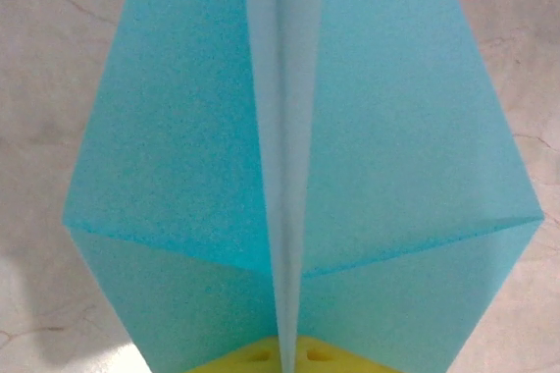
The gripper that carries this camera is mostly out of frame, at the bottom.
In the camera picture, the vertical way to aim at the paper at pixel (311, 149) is up.
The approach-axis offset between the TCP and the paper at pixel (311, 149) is 0.035 m.
